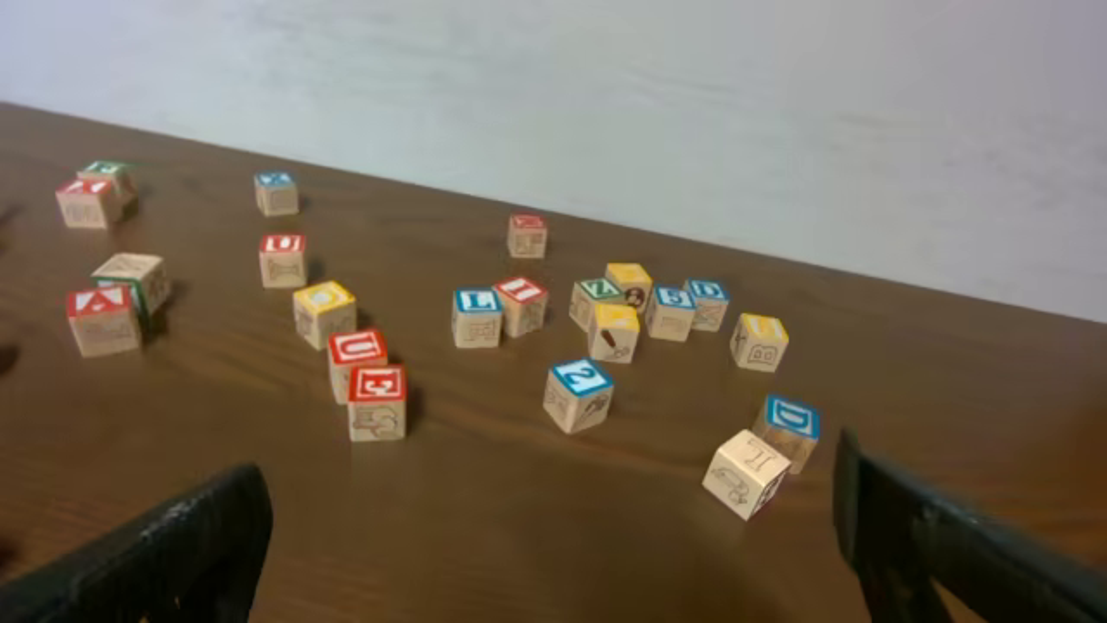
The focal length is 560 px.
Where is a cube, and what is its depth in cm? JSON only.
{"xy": [324, 303], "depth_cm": 36.2}
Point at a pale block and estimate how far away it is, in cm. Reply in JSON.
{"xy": [758, 340], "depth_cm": 41.2}
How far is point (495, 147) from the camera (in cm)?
59.7
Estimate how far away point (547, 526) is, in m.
0.284
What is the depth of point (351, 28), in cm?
55.8
